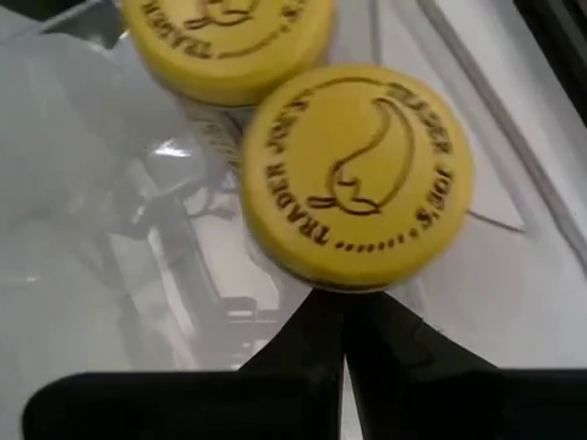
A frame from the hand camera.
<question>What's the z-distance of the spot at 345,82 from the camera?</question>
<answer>8.1 cm.</answer>
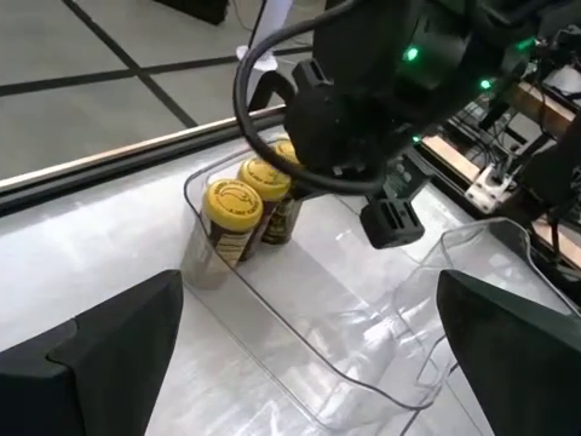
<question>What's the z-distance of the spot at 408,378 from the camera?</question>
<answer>40.4 cm.</answer>
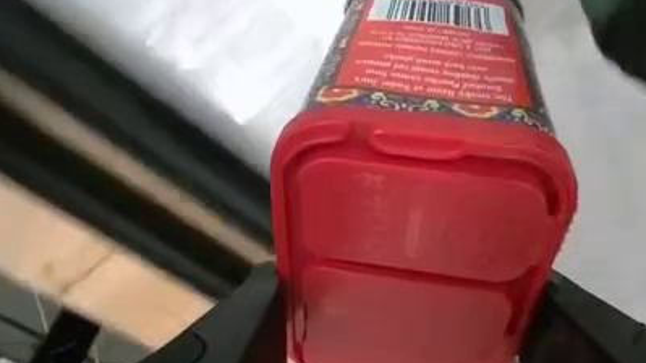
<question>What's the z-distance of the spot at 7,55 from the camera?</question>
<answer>17.4 cm.</answer>
